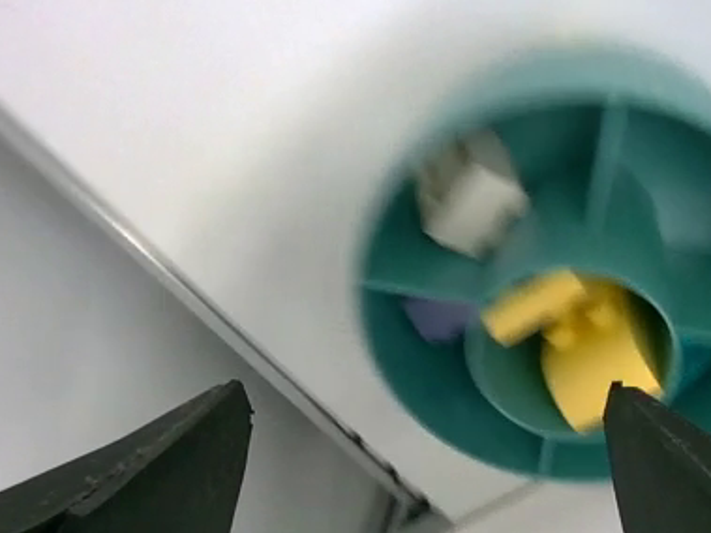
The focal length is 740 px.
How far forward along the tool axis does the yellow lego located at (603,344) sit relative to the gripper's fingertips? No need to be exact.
About 2 inches, forward only.

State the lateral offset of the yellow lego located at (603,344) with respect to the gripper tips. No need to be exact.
2 inches right or so.

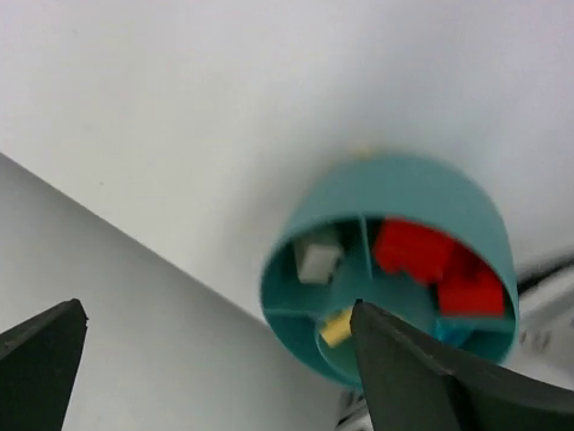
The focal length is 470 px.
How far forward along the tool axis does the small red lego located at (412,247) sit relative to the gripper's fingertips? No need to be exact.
About 3 inches, forward only.

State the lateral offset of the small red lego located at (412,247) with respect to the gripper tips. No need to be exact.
4 inches right or so.

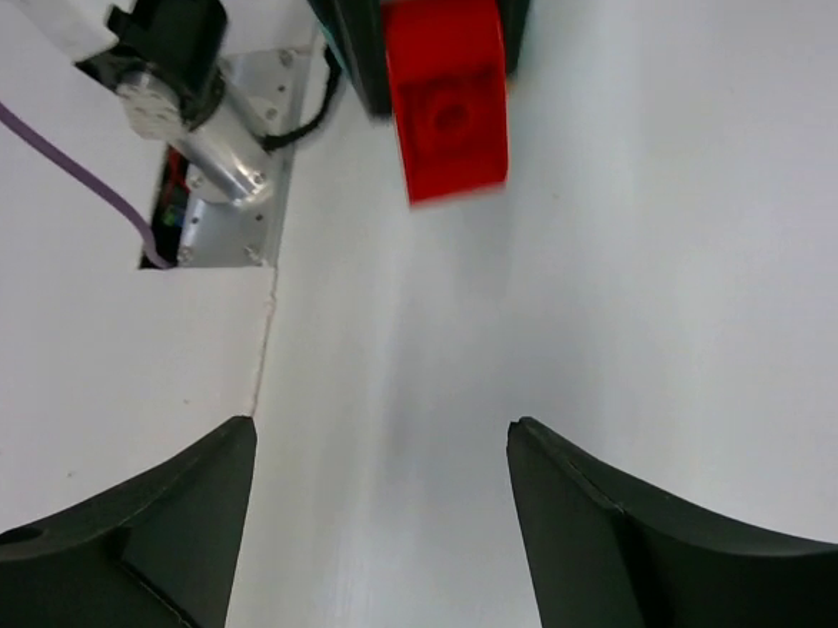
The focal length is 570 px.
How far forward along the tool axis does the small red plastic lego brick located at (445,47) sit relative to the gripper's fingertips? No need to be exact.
About 3 inches, forward only.

